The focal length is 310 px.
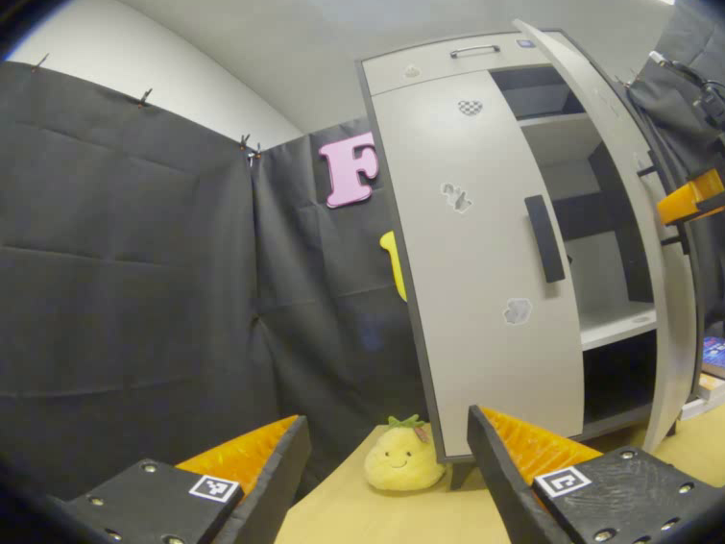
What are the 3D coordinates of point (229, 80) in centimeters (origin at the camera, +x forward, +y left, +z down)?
(162.9, 97.5, -152.2)

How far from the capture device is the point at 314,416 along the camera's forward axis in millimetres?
1091

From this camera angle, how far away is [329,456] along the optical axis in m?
1.073

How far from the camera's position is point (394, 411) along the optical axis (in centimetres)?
104.3

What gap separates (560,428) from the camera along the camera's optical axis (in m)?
0.396

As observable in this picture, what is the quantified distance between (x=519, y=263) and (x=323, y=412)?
1003 millimetres

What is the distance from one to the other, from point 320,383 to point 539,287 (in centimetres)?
92.3

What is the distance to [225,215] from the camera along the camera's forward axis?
1.044 m

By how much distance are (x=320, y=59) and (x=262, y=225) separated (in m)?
1.614

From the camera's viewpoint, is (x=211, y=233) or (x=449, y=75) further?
(x=211, y=233)

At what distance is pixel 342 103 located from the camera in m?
2.298

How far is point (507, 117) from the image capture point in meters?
0.437

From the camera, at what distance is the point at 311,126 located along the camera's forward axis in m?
2.621

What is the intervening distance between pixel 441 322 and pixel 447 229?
171 mm

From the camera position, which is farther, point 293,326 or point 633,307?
point 293,326

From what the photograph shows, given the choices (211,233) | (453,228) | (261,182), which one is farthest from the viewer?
(261,182)

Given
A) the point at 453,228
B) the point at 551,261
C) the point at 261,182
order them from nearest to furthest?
the point at 551,261 → the point at 453,228 → the point at 261,182

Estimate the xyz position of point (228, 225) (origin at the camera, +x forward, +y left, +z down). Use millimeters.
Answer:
(1051, 501, -192)

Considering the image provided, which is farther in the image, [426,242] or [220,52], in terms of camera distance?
[220,52]

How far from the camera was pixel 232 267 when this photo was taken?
1029mm

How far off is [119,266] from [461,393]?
0.854m

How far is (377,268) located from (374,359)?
0.371m

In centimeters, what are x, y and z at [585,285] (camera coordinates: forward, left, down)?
(65.3, -58.2, 4.6)
